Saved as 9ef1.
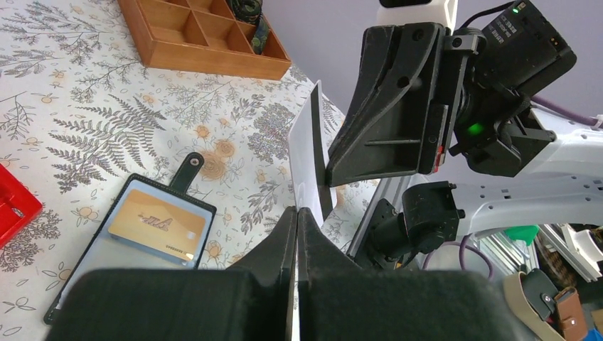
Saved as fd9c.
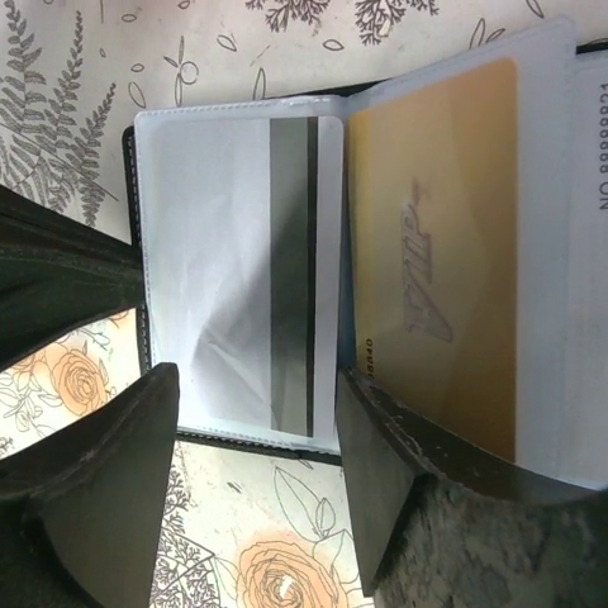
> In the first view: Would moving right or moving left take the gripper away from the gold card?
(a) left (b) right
b
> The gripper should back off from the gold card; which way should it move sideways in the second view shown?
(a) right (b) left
b
